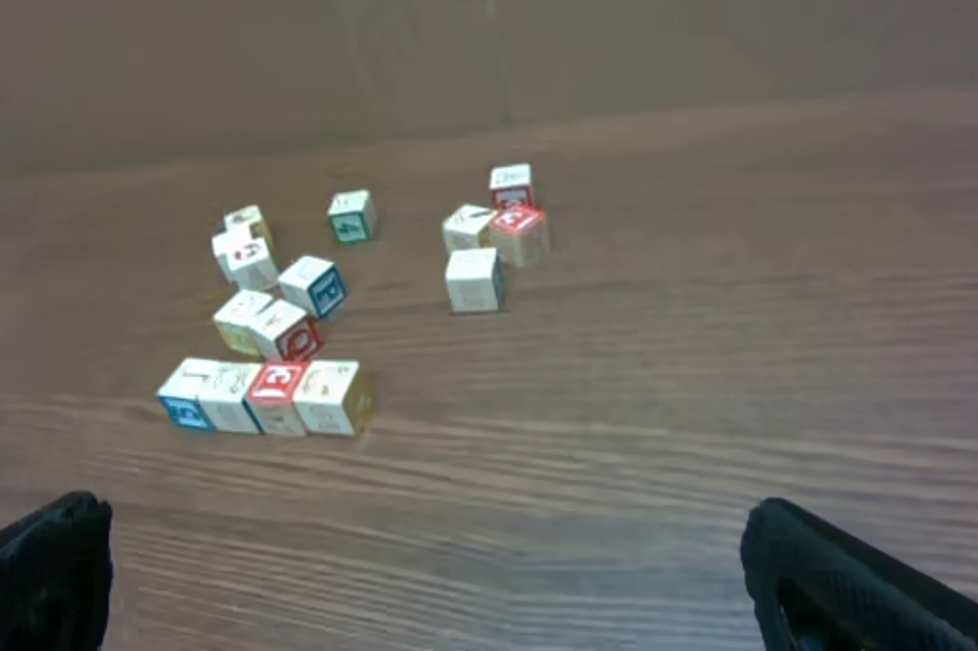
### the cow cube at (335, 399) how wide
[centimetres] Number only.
4.4

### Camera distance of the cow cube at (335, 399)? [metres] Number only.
0.333

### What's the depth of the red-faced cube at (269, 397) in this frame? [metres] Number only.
0.346

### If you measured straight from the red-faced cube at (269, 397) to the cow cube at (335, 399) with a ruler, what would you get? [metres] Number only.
0.040

